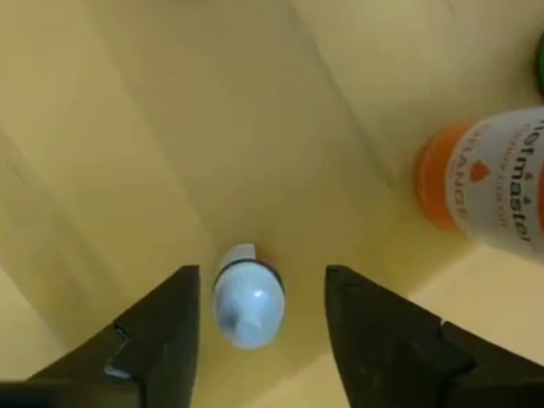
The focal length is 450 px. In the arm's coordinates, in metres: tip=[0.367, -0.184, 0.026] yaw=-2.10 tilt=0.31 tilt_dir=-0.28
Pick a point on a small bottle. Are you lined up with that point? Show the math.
Small bottle: at (248, 295)
Going straight down, the gripper lands at: (271, 289)
Gap right in the image ≈ -0.005 m
Gap up in the image ≈ 0.001 m
Image right, in the arm's axes = (cos(yaw), sin(yaw)) = (cos(-2.10), sin(-2.10)) = (-0.505, -0.863)
Image up, in the arm's axes = (-sin(yaw), cos(yaw)) = (0.863, -0.505)
Move = gap right × image right + gap up × image up = -0.005 × (-0.505, -0.863) + 0.001 × (0.863, -0.505) = (0.003, 0.004) m
Goal = tip + move = (0.367, -0.184) + (0.003, 0.004) = (0.370, -0.180) m
Distance to move = √(0.003² + 0.004²) = 0.005 m
Lined up (within 0.02 m)? 0.005 < 0.02, so yes
